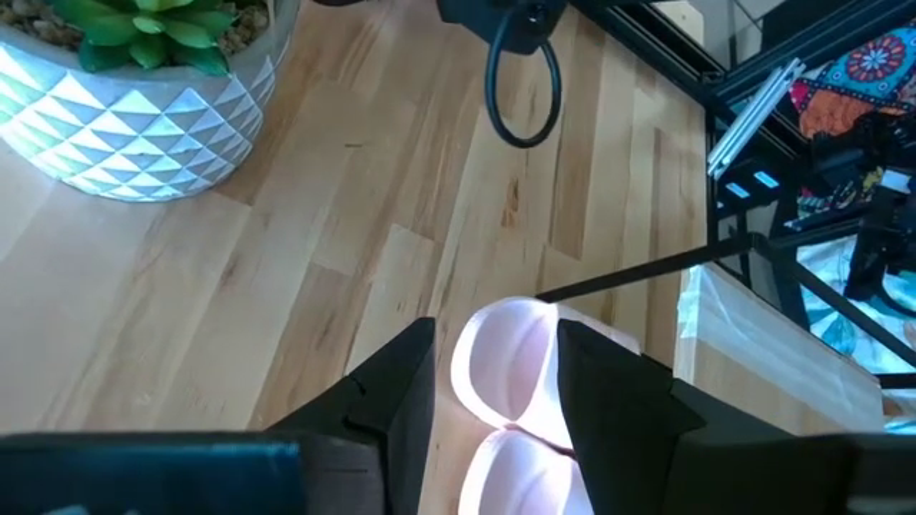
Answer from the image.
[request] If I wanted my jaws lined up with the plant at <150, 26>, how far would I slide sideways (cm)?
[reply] 11 centimeters to the left
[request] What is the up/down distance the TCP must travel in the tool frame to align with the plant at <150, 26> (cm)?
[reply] 8 centimeters up
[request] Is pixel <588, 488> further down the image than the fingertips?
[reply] yes
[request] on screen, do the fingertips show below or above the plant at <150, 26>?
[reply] below
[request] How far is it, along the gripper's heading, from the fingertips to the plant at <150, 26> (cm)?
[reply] 7 centimeters
